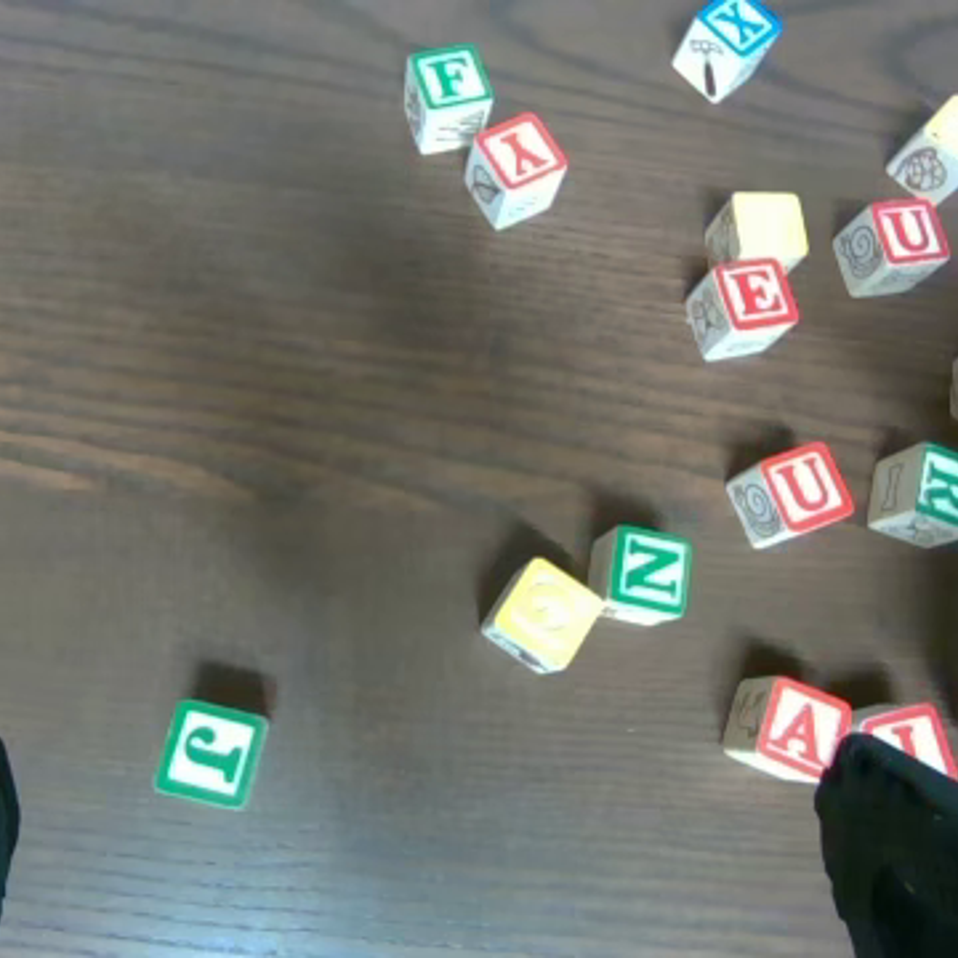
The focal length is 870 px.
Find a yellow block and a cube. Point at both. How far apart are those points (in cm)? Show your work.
Yellow block: at (549, 610), depth ≈ 30.7 cm
Cube: at (892, 243), depth ≈ 36.4 cm
Offset in the image plane ≈ 21.4 cm
Depth offset = 36.4 - 30.7 = 5.7 cm
Distance = √(offset in the image plane² + depth offset²) = √(21.4² + 5.7²) = 22.1 cm
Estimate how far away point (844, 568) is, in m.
0.354
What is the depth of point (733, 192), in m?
0.399
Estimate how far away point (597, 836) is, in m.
0.317
